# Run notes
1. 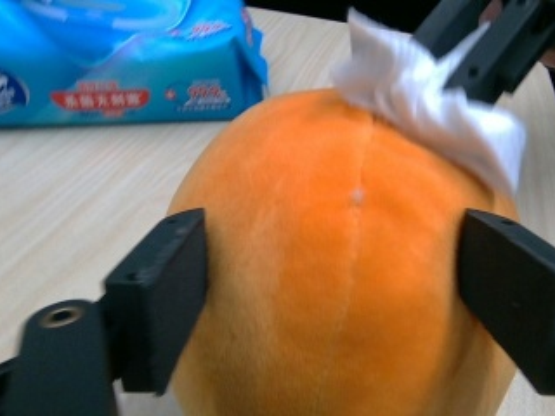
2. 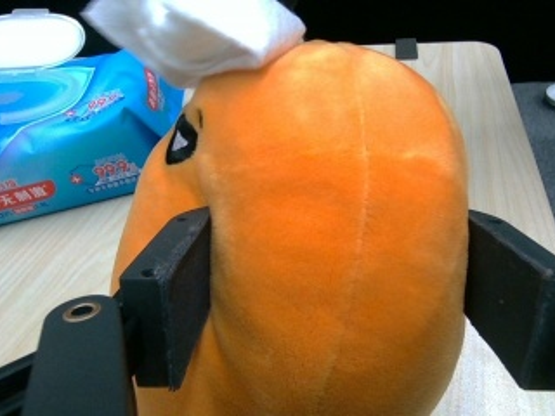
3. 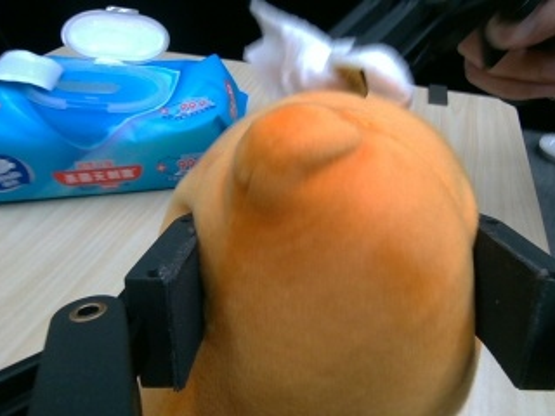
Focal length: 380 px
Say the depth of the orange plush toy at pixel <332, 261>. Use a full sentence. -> Along the camera's viewing axis, the orange plush toy at pixel <332, 261> is 0.07 meters out.
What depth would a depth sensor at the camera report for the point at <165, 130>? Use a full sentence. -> From where the picture was taken, the point at <165, 130> is about 0.27 meters away.
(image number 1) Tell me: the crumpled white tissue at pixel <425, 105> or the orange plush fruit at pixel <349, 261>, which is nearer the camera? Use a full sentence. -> Checking the crumpled white tissue at pixel <425, 105> against the orange plush fruit at pixel <349, 261>, the one with less depth is the orange plush fruit.
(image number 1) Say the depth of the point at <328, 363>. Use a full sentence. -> The point at <328, 363> appears at a camera distance of 0.08 meters.
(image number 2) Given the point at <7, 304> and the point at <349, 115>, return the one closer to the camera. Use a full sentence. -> Of the point at <7, 304> and the point at <349, 115>, the one in front from the camera's view is the point at <349, 115>.
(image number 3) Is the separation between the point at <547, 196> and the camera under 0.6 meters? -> no
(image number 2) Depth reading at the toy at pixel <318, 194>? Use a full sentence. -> The scene depth at the toy at pixel <318, 194> is 0.07 meters.
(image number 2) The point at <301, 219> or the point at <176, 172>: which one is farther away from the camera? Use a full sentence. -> Of the two, the point at <301, 219> and the point at <176, 172>, the farther is the point at <176, 172>.
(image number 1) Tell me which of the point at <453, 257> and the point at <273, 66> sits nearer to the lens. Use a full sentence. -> Between the point at <453, 257> and the point at <273, 66>, the one closer to the camera is the point at <453, 257>.
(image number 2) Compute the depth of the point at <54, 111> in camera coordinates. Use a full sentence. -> The range from the camera to the point at <54, 111> is 0.25 meters.
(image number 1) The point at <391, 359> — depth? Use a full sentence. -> The distance from the camera to the point at <391, 359> is 0.08 meters.
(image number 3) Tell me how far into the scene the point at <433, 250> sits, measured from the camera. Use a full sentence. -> The point at <433, 250> appears at a camera distance of 0.07 meters.
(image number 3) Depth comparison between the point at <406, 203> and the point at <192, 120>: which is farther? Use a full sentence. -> Given the point at <406, 203> and the point at <192, 120>, the farther one from the lens is the point at <192, 120>.
